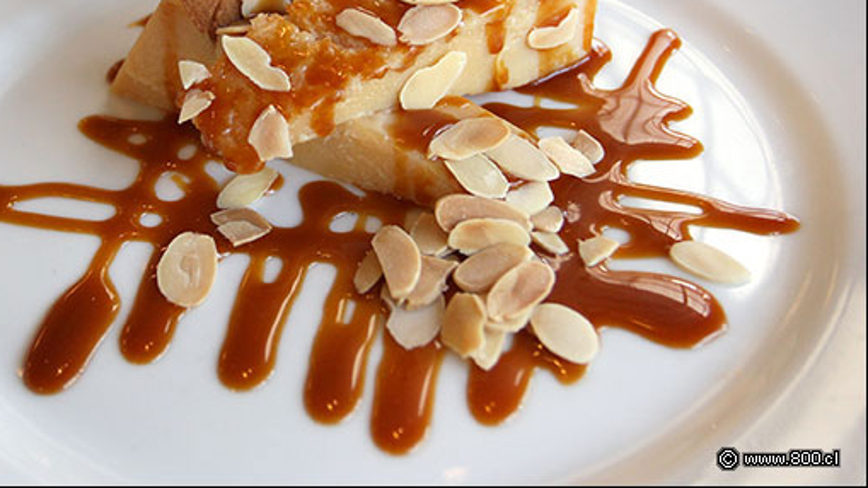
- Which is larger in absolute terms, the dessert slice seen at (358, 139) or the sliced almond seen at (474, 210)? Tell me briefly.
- Going with the dessert slice.
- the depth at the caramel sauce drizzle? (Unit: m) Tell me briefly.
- Close to 0.380 metres.
